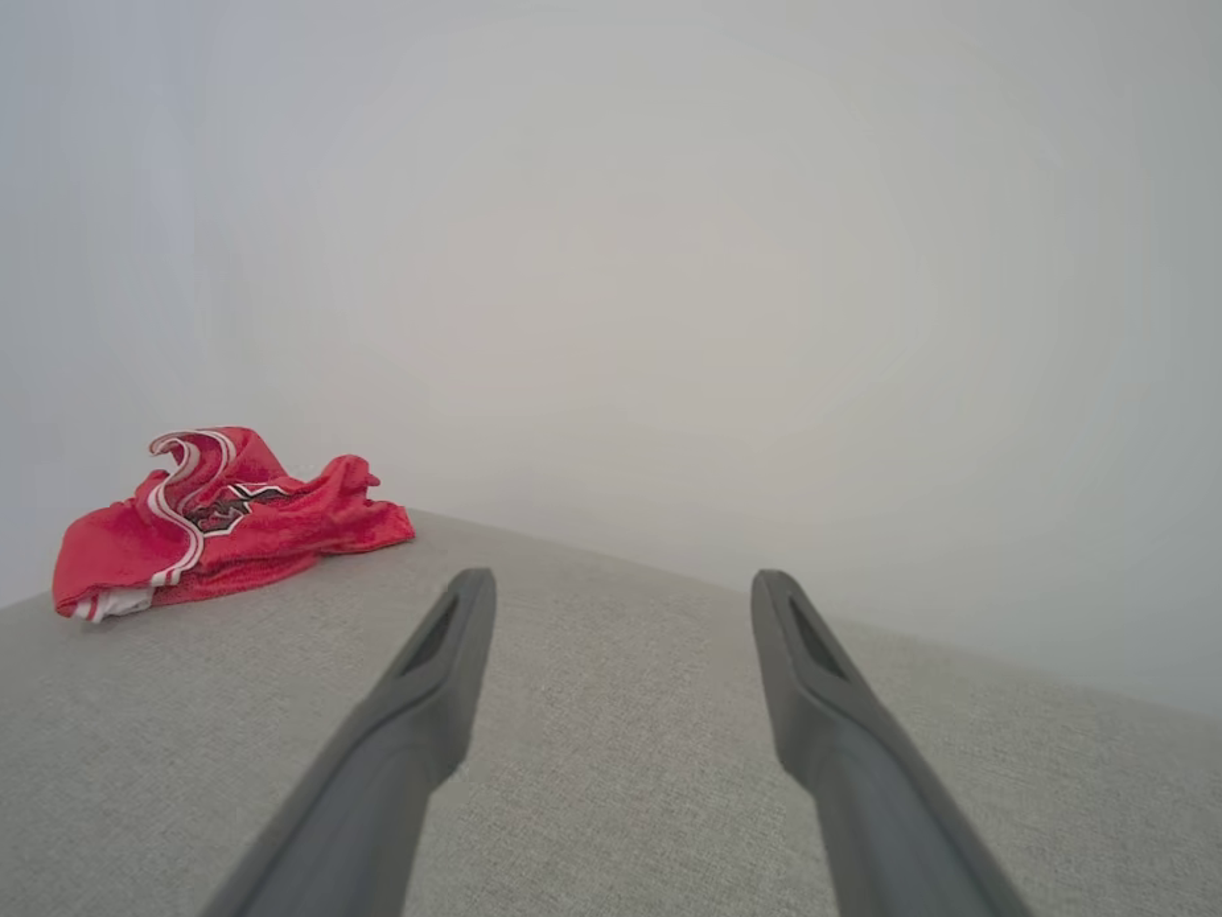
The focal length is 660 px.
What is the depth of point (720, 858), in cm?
25.7
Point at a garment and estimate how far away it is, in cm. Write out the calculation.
Position in the image: (226, 526)
Endpoints: (206, 430), (238, 590)
Size in the image = sqrt((238 - 206)**2 + (590 - 430)**2) = 163 px
Real size ~ 12.3 cm
Depth = focal length * real size / size in the image = 660 * 12.3 / 163 = 49.8 cm
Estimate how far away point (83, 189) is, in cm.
81.7
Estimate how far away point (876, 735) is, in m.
0.075
